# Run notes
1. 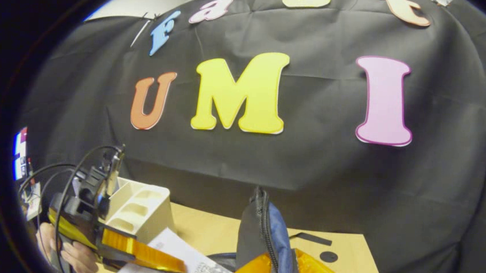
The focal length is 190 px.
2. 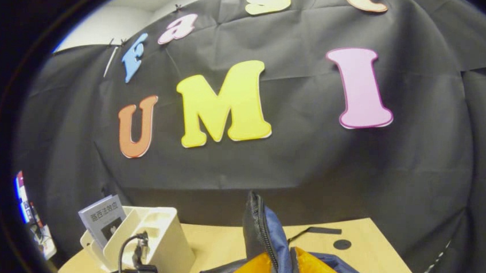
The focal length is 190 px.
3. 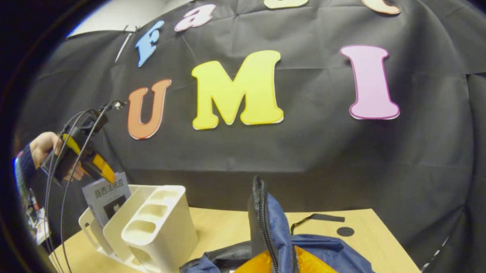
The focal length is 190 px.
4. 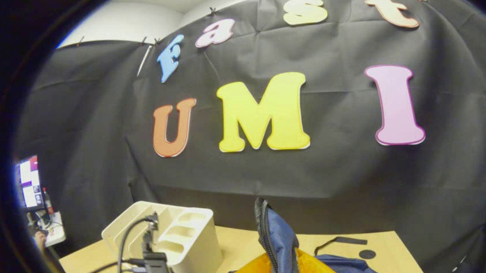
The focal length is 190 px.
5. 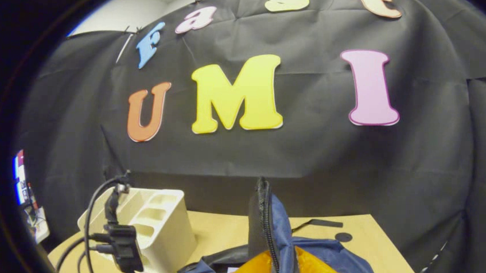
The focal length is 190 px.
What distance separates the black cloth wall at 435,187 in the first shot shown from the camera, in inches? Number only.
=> 12.3
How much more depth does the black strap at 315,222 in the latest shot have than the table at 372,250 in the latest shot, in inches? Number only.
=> 8.1
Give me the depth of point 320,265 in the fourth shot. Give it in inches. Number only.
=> 3.2
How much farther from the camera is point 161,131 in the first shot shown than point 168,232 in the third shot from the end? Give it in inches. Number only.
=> 16.8
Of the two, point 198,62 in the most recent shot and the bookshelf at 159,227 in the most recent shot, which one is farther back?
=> point 198,62 in the most recent shot
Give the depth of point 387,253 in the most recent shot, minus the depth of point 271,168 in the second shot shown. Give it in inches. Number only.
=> -10.8
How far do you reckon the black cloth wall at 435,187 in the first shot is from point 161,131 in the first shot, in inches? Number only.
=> 40.5
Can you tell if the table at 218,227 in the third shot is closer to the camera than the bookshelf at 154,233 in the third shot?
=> no
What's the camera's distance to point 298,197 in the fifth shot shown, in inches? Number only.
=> 22.7
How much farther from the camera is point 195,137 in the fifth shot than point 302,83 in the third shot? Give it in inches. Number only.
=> 5.7
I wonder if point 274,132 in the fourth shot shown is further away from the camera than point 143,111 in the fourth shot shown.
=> no
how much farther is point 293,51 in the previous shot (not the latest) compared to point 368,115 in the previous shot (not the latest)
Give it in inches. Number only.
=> 7.0
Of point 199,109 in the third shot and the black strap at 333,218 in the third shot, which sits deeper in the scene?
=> point 199,109 in the third shot
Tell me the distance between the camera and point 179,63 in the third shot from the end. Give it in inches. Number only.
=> 30.7
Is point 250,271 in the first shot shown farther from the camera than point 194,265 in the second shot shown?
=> no
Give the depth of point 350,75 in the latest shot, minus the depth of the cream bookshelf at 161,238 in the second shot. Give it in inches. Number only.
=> 6.6
